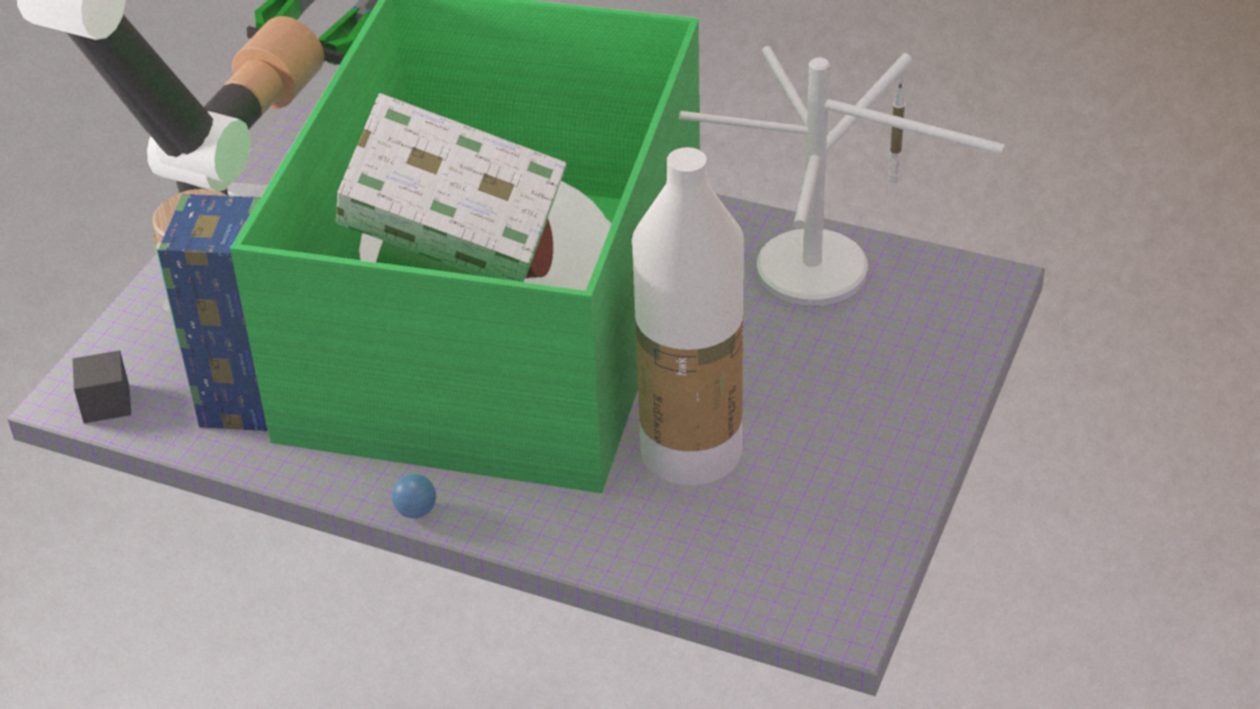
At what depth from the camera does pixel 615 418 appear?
1.773 metres

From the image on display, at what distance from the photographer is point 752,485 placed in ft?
5.778

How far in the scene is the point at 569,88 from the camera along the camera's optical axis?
198.0 centimetres

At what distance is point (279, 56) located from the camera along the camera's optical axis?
1998 mm

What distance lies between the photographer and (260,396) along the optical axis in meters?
1.800

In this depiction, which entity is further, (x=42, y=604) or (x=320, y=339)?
(x=42, y=604)

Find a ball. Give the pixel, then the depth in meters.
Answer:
(413, 495), 1.720 meters

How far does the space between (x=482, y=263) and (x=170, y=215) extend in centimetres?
31.0

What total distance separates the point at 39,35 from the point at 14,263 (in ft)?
2.003

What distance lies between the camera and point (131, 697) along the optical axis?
243.5 cm

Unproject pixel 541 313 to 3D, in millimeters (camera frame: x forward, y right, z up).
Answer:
(1637, -70, 32)

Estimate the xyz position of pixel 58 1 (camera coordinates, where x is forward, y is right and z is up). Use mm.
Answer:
(1697, -467, 289)

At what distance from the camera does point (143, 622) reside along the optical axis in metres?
2.520

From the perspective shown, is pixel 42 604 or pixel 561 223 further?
pixel 42 604

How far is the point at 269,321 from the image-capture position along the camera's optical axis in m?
1.716

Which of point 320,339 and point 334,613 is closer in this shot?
point 320,339

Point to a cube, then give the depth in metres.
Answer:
(101, 386), 1.820 metres

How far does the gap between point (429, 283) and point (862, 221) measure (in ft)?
4.937

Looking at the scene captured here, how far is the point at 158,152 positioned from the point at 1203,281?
1.603 meters
